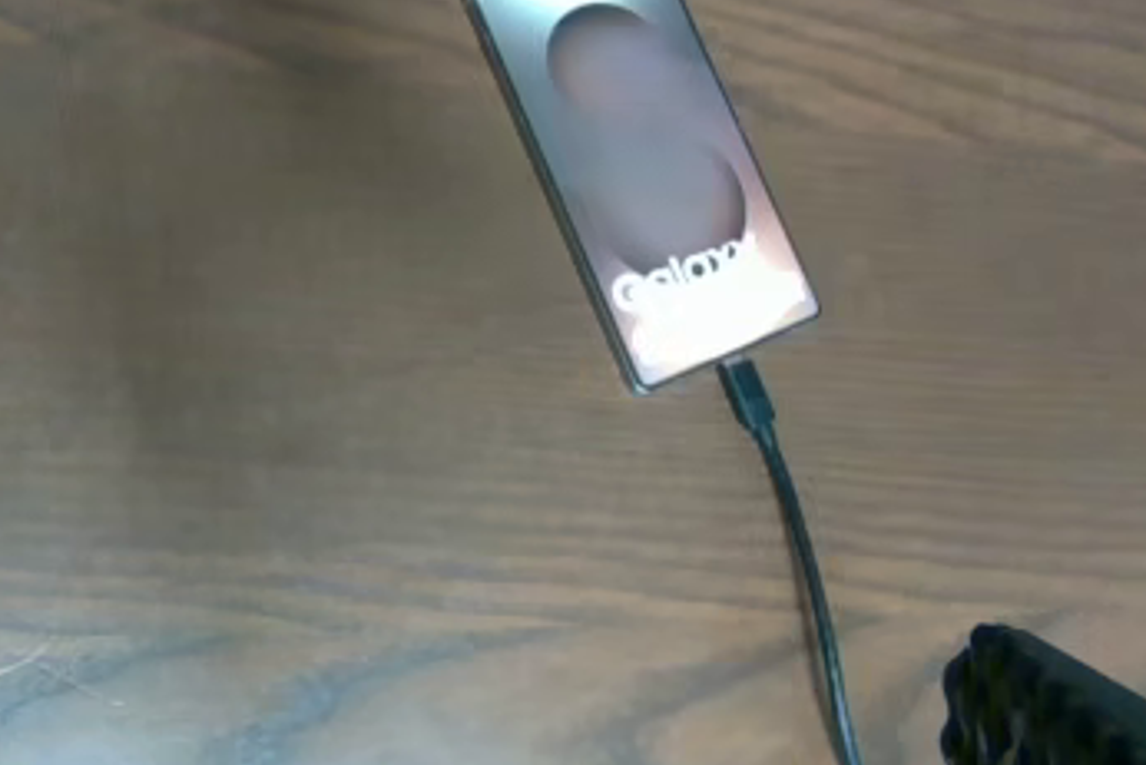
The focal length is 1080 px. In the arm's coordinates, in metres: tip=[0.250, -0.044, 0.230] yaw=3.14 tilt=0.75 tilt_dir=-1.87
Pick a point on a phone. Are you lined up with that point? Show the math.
Phone: pixel (640, 150)
Where the gripper would land if lowered straight down: (263, 615)
Offset right in the image: about 0.119 m
Offset up in the image: about 0.155 m
Image right, in the arm's axes = (cos(yaw), sin(yaw)) = (cos(3.14), sin(3.14)) = (-1.000, 0.002)
Image up, in the arm's axes = (-sin(yaw), cos(yaw)) = (-0.002, -1.000)
Move = offset right * image right + offset up * image up = 0.119 * (-1.000, 0.002) + 0.155 * (-0.002, -1.000) = (-0.119, -0.155) m
Goal = tip + move = (0.250, -0.044) + (-0.119, -0.155) = (0.131, -0.199) m
Length of the move = sqrt((-0.119)^2 + (-0.155)^2) = 0.195 m
Lined up (within 0.02 m)? 0.195 >= 0.02, so no
